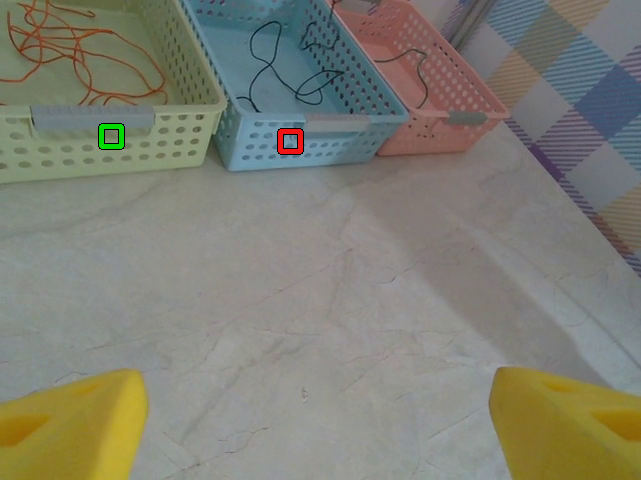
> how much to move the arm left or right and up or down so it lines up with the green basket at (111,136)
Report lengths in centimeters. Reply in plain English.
I'd say 16.3 cm left and 1.1 cm up.
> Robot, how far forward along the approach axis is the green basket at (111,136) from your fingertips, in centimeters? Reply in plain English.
About 25.1 cm.
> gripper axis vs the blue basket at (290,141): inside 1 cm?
No
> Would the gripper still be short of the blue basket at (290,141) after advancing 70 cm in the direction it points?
No
